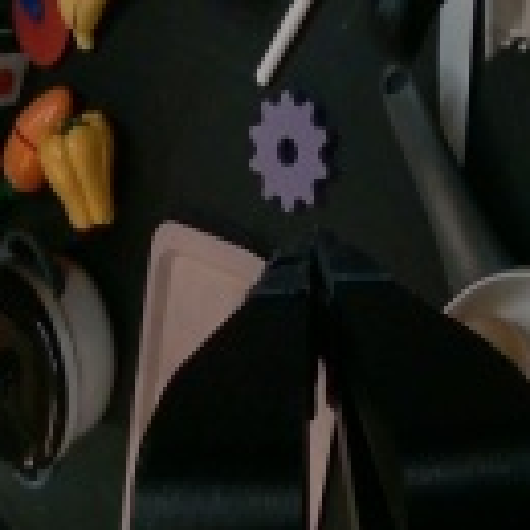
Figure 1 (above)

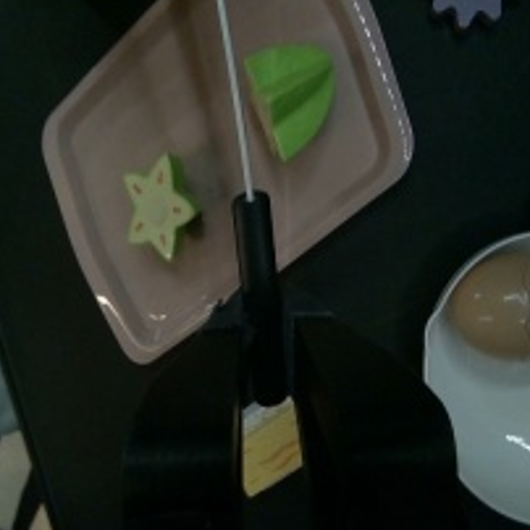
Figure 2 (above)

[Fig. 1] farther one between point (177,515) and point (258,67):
point (258,67)
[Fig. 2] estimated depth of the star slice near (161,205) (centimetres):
24
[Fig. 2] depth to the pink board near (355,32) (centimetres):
24
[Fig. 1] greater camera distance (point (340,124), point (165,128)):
point (165,128)
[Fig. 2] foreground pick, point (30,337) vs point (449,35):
point (449,35)
